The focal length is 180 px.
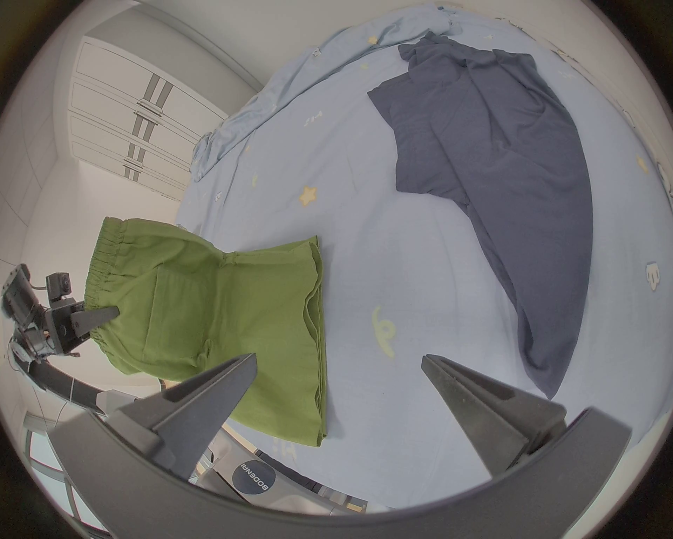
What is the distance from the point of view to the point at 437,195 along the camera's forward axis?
173 millimetres

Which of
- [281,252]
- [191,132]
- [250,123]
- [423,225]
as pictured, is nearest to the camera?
[423,225]

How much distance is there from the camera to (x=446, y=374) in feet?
0.218

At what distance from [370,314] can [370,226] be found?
4.00 inches

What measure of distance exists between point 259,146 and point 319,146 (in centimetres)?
28.9

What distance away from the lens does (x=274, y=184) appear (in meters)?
0.344

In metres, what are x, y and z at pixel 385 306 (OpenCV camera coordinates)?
(0.051, 0.036, 0.180)

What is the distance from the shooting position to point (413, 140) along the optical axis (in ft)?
0.648

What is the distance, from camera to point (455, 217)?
160 mm

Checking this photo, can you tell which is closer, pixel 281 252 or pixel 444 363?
pixel 444 363

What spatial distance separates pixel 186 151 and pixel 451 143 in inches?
75.79

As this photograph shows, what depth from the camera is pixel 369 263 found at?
0.657 ft

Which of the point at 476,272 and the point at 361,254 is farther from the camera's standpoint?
the point at 361,254

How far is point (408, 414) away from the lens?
140 millimetres

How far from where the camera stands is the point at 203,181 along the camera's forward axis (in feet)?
2.433

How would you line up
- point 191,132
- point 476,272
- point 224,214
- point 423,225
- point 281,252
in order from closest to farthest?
1. point 476,272
2. point 423,225
3. point 281,252
4. point 224,214
5. point 191,132

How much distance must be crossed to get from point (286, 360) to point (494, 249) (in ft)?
0.837

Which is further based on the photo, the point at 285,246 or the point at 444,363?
the point at 285,246

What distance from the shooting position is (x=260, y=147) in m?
0.446

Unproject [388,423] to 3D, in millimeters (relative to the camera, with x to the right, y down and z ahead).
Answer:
(53, 155, 146)

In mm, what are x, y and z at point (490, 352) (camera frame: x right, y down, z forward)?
(134, 71, 119)

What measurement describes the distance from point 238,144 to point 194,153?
616mm

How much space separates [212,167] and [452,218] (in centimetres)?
100.9
